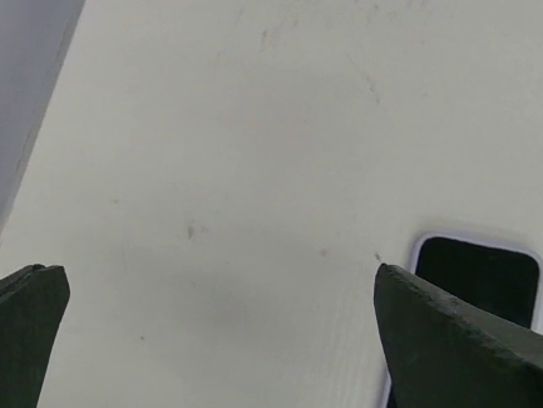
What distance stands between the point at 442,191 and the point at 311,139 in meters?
0.094

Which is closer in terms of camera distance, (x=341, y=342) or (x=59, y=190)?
(x=341, y=342)

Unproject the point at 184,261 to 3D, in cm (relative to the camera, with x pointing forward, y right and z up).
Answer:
(39.1, -6.3, -4.2)

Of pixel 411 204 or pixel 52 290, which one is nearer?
pixel 52 290

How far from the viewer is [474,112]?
1.219 feet

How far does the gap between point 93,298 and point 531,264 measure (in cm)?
29.8

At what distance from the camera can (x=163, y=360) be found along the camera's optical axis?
14.92 inches

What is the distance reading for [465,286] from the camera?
343 millimetres

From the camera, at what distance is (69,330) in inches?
15.74

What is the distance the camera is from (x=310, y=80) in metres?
0.401

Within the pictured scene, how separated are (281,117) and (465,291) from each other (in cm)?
17.1

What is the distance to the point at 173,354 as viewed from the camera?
0.379 metres

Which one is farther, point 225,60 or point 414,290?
point 225,60

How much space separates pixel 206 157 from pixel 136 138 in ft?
0.205

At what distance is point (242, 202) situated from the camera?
391 millimetres

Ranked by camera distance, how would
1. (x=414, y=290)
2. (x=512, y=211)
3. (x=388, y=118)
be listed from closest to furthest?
(x=414, y=290)
(x=512, y=211)
(x=388, y=118)

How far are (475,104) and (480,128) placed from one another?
0.017m

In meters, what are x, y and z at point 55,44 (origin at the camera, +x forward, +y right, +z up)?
(0.462, -0.189, 0.140)

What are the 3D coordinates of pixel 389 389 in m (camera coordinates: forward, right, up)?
(0.339, 0.071, -0.114)

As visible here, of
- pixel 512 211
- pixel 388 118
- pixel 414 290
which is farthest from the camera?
pixel 388 118

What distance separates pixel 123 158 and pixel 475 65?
0.263 meters

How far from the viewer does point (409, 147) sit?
0.375 m

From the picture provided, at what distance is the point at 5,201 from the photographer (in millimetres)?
441
